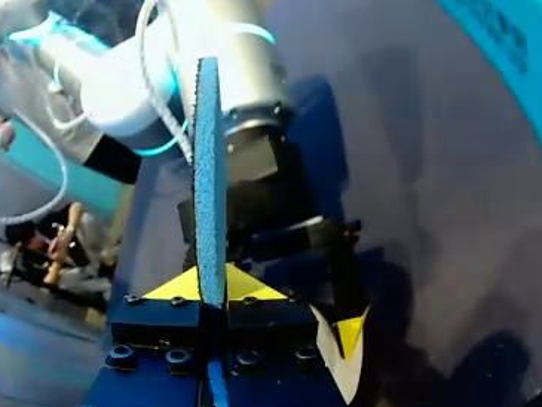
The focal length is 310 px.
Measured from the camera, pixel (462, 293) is 20.9 cm away.
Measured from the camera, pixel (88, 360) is 65.6 cm away.
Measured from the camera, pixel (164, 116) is 26.8 cm away.
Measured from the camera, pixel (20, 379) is 46.5 cm away.
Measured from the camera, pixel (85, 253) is 176.8 cm away.
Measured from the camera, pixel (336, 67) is 39.7 cm away.
